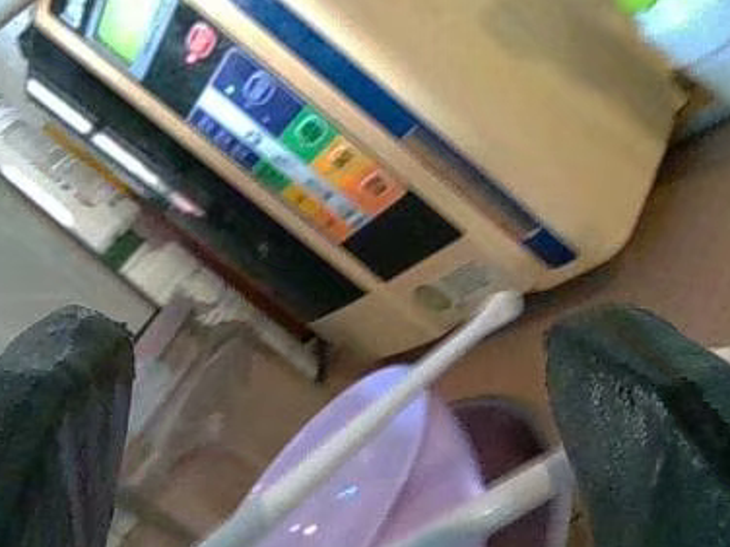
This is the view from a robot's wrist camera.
the spot at 705,257 range from camera: 317 mm.
larger camera distance the spot at 278,231 or the spot at 43,361: The spot at 278,231.
Distance (the spot at 123,260, the spot at 255,193): 232 mm.
